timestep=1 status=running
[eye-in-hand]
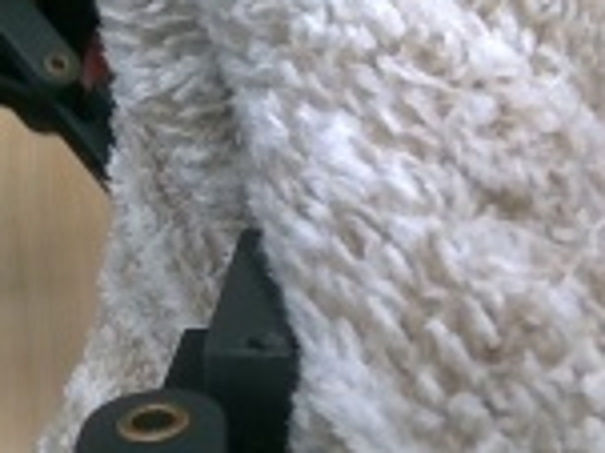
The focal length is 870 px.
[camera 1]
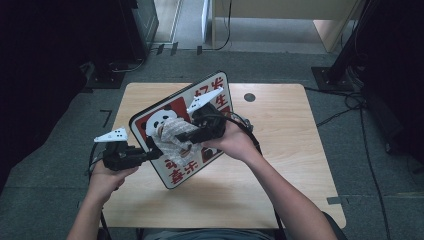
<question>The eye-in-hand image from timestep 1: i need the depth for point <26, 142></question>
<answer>17.5 inches</answer>
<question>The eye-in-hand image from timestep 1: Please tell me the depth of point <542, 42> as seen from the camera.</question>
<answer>3.1 inches</answer>
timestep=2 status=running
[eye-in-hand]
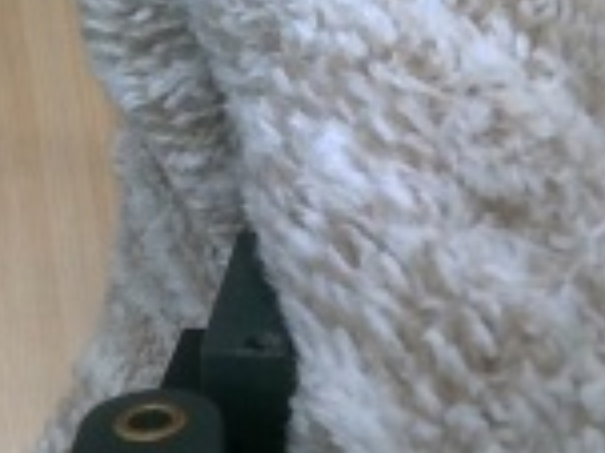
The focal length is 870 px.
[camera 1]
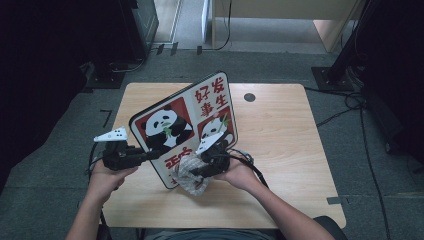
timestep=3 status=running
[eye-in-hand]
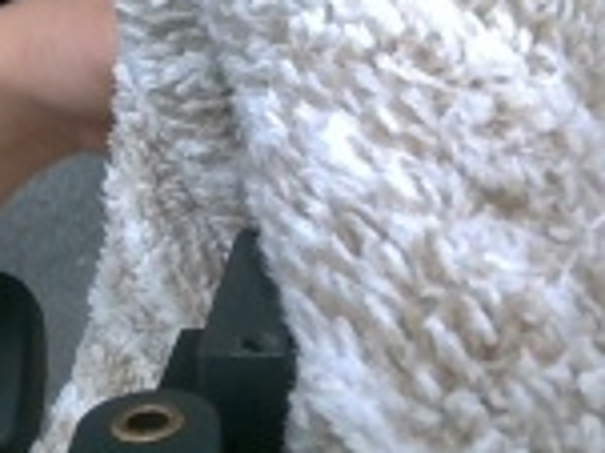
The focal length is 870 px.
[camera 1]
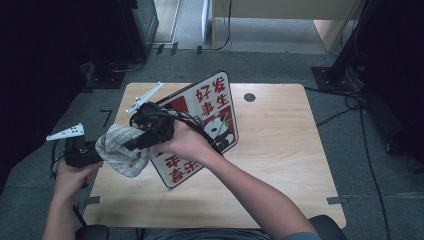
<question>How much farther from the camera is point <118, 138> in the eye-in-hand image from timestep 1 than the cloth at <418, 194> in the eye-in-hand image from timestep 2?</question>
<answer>2.2 inches</answer>
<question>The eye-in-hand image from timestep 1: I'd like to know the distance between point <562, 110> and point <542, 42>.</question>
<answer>0.3 inches</answer>
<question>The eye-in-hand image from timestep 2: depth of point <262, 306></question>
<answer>3.3 inches</answer>
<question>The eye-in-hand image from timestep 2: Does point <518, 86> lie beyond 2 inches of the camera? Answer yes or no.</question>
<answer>yes</answer>
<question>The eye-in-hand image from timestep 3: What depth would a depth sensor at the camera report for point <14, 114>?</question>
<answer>10.7 inches</answer>
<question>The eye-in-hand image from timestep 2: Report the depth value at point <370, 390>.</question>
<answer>2.8 inches</answer>
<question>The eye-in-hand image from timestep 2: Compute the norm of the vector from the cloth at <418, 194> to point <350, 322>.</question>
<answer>0.5 inches</answer>
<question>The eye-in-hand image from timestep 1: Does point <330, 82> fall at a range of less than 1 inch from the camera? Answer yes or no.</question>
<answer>no</answer>
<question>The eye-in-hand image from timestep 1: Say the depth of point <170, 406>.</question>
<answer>2.9 inches</answer>
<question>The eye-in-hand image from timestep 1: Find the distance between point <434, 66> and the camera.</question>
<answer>3.1 inches</answer>
